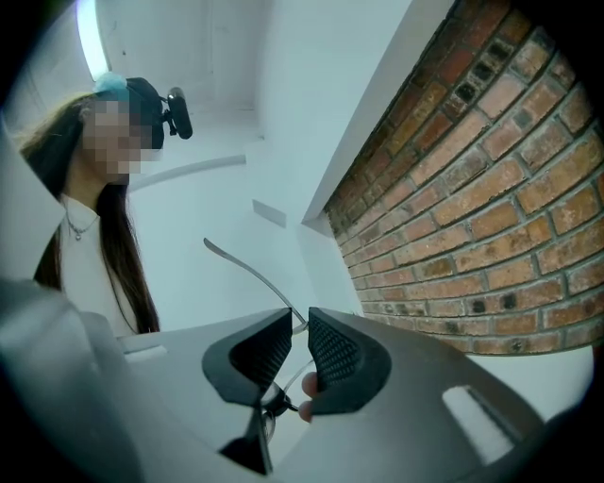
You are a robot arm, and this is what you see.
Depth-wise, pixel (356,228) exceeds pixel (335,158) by 19.3 cm.
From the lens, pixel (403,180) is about 34.4 cm away.
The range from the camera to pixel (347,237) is 66.5 cm.
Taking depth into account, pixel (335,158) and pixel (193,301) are 89.9 cm apart.
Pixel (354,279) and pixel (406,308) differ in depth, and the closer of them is pixel (406,308).
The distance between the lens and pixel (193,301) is 59.1 cm.
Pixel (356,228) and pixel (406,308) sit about 36.9 cm from each other.
